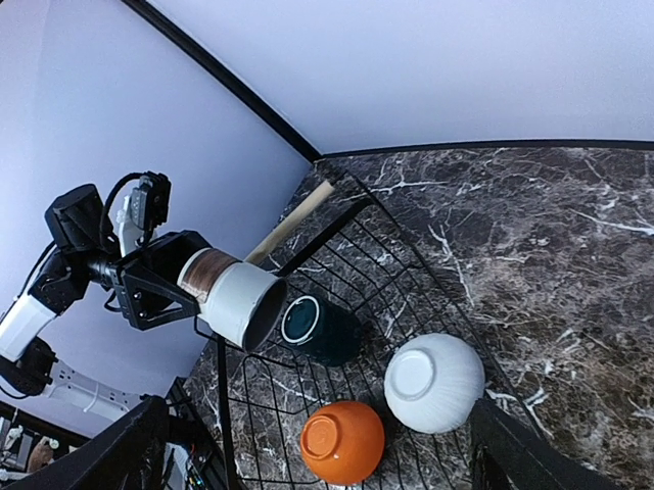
The camera is separated from the held cup at 235,295 by 28 cm.
From the lens, the surface at 279,437 is about 51 cm away.
Checking the surface at 405,104 against the surface at 366,185, the farther from the camera turns out to be the surface at 366,185.
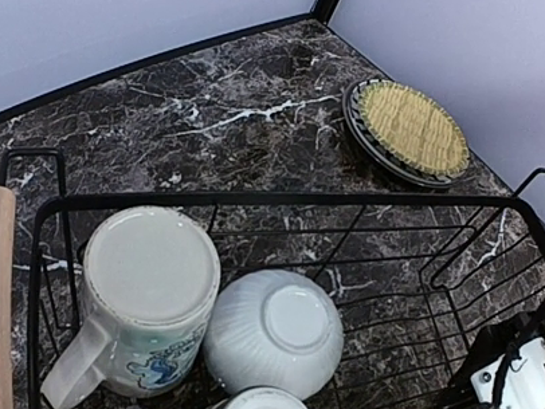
The camera is separated from the surface at 534,8 by 59 cm.
From the lens, the surface at 239,376 is about 32 cm away.
Checking the woven yellow plate at 412,130 against the surface at 129,264, the farther from the camera turns out to be the woven yellow plate at 412,130.
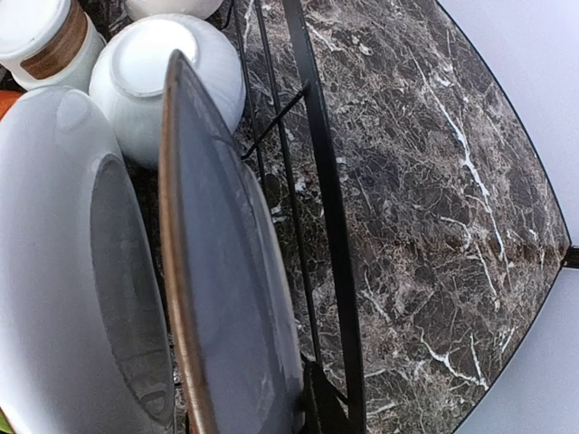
The camera is separated from the surface at 413,400 by 29 cm.
From the lens, the surface at 483,234 is about 31 cm away.
Checking the surface at 28,344 against the surface at 361,245, the farther from the camera turns out to be the surface at 361,245.
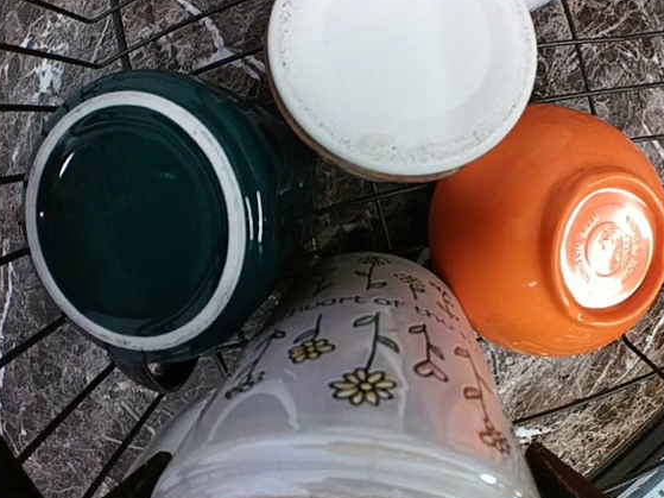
The camera is separated from the surface at 265,361 by 9 cm.
From the lens, the surface at 231,215 is about 9 cm away.
Checking the flower-patterned mug at 362,415 against the surface at 17,164, the farther from the camera turns out to be the surface at 17,164.
